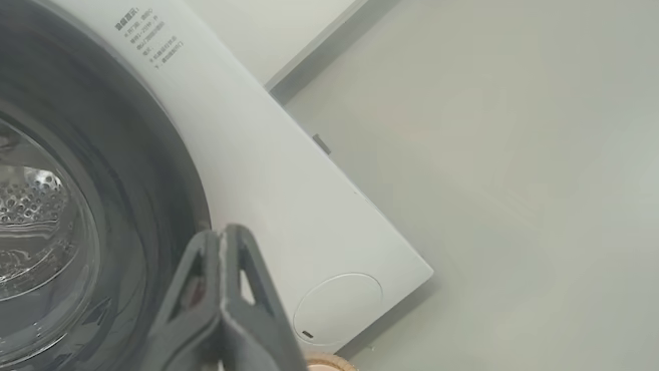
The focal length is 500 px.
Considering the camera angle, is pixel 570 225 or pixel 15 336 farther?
pixel 570 225

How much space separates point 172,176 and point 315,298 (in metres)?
0.256

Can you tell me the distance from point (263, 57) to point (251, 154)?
2.126ft

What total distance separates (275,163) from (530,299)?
0.318 metres

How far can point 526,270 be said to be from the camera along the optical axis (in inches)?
23.65

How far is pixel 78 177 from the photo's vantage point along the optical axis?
14.22 inches

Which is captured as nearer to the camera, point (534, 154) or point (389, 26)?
point (534, 154)

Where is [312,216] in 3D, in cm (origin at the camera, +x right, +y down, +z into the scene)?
(-1.8, 3.0, 49.8)

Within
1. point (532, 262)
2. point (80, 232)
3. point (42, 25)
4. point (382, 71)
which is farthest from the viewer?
point (382, 71)

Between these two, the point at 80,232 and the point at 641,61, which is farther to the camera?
the point at 641,61

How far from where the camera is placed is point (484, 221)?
669 millimetres

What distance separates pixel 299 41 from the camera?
3.442 ft

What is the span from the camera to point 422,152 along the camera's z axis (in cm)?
79.6

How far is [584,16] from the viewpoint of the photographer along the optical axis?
2.560ft

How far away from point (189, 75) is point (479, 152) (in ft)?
1.569

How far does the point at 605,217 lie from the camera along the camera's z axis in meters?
0.593

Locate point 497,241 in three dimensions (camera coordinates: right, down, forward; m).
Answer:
(0.191, 0.066, 0.641)

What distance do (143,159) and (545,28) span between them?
0.667 m

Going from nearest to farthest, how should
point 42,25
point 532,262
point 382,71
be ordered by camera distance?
point 42,25 → point 532,262 → point 382,71

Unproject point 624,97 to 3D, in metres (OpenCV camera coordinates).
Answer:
(0.338, -0.102, 0.668)

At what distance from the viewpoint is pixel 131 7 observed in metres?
0.333

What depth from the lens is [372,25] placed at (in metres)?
1.093

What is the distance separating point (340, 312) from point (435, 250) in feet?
0.537
